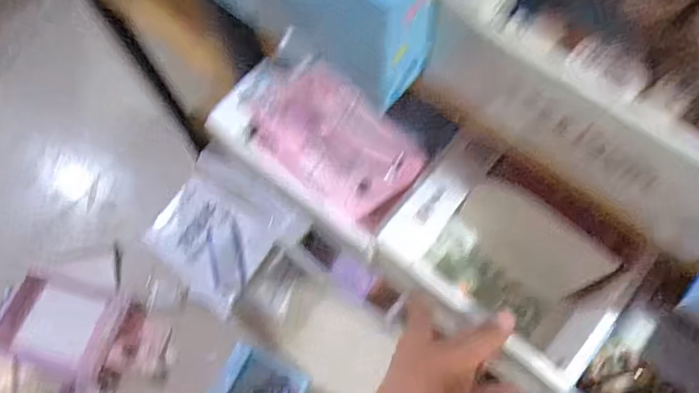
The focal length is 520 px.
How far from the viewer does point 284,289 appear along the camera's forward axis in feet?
3.85

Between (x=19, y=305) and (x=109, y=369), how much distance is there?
10.57 inches

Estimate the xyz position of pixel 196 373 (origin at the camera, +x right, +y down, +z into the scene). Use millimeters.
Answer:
(-342, 395, 1167)

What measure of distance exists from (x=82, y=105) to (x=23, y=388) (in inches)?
33.18

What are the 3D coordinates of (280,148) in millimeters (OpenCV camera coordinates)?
(-61, -42, 460)

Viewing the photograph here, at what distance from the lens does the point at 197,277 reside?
111.0 cm

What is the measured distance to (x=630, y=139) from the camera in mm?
245

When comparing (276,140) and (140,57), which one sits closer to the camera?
(276,140)

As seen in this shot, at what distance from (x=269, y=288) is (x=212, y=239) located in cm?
16.9

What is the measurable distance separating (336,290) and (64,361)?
0.62 meters

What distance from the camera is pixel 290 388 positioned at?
1140 mm

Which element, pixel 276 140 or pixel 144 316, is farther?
pixel 144 316

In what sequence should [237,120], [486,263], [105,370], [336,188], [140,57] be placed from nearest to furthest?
[336,188] → [237,120] → [486,263] → [140,57] → [105,370]

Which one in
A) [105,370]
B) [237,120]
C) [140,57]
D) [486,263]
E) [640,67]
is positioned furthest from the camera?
[105,370]

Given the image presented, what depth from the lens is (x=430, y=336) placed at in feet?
1.22

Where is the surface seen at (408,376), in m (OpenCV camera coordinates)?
(0.039, 0.120, 0.350)

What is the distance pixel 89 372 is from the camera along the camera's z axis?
1146mm

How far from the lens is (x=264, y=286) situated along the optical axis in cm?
116.6

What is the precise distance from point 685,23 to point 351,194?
0.25 m

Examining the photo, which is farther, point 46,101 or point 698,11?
point 46,101

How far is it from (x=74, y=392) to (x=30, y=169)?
2.207 feet

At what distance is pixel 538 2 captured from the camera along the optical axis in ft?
1.03

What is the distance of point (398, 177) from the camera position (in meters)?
0.45
